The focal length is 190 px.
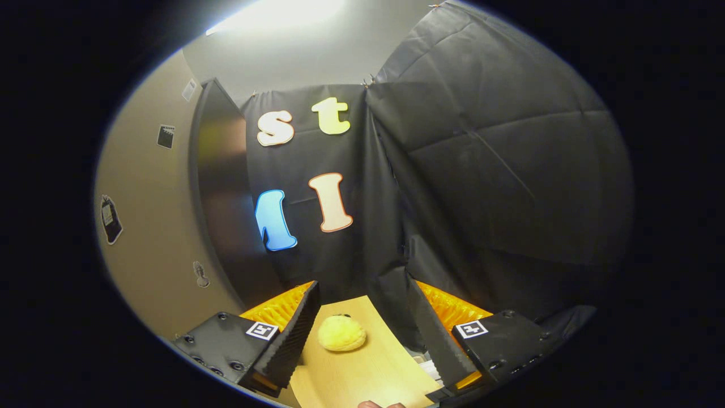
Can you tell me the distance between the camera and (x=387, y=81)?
0.692m

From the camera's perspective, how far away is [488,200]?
402 mm

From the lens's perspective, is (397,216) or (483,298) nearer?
(483,298)

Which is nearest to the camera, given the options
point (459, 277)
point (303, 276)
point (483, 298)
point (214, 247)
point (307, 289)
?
point (307, 289)

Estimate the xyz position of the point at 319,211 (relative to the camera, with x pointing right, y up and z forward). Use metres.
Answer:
(-0.211, -0.017, 0.859)

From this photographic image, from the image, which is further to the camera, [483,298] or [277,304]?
[483,298]

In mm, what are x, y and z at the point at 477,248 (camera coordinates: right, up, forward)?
(361, -144, 484)

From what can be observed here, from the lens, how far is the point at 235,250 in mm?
327

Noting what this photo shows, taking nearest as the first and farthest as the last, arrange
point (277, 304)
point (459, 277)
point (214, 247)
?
point (277, 304) < point (214, 247) < point (459, 277)

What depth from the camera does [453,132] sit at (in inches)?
17.57

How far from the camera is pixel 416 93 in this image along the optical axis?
531 millimetres

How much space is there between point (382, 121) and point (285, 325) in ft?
3.121

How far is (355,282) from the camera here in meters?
0.953

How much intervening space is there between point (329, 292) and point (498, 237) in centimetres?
85.4

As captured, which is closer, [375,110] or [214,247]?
[214,247]

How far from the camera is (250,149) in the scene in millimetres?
703

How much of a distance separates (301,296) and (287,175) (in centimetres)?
78.6

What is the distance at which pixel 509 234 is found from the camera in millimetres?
354

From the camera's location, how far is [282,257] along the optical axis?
2.544 feet

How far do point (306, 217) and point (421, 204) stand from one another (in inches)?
20.78

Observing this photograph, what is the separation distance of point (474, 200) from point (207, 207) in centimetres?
64.0

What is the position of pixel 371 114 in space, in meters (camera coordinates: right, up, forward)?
(0.046, 0.624, 0.931)

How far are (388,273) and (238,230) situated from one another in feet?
2.628
